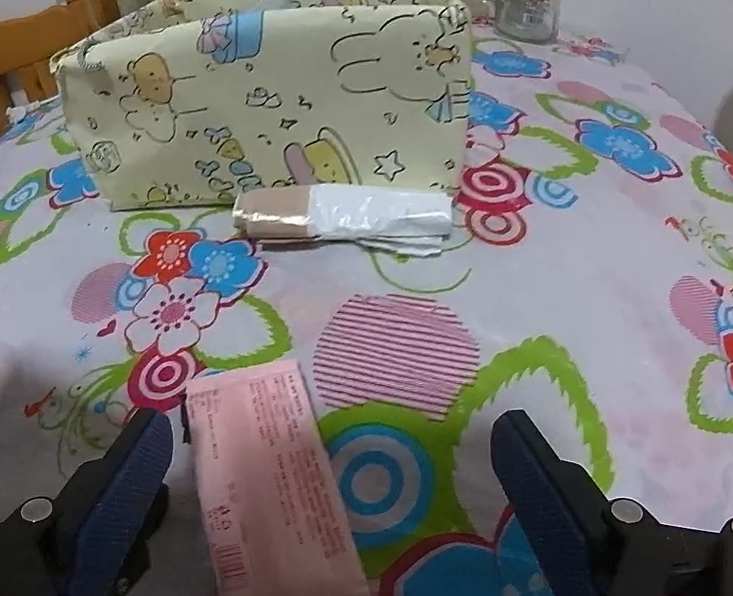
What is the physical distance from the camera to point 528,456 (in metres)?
0.09

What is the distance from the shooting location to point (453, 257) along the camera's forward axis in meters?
0.20

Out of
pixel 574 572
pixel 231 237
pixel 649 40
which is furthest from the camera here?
pixel 649 40

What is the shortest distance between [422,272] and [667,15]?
68.7 centimetres

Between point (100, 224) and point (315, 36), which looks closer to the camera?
point (315, 36)

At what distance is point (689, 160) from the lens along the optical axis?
26.6cm

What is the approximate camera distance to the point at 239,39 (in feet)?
0.52

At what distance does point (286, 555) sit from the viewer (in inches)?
4.40

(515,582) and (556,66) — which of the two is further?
(556,66)

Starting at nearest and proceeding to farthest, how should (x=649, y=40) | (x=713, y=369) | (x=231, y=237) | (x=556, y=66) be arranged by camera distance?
(x=713, y=369), (x=231, y=237), (x=556, y=66), (x=649, y=40)

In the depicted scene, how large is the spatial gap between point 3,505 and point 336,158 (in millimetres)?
202

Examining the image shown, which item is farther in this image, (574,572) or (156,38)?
(156,38)

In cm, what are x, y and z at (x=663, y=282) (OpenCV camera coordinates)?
(13.8, -0.7, 18.2)

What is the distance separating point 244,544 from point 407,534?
0.05m

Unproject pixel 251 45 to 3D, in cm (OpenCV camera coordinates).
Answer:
(-4.5, -10.2, 16.2)

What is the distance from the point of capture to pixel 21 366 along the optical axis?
6.29 inches

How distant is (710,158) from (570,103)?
12.4 cm

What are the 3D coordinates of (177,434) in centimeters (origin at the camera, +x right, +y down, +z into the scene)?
(-6.3, 4.6, 14.0)

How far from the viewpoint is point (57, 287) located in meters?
0.19

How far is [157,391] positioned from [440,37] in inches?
6.81

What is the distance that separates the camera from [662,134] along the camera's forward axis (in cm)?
29.4

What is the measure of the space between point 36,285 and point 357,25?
0.657 feet

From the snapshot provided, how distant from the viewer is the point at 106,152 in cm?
20.1
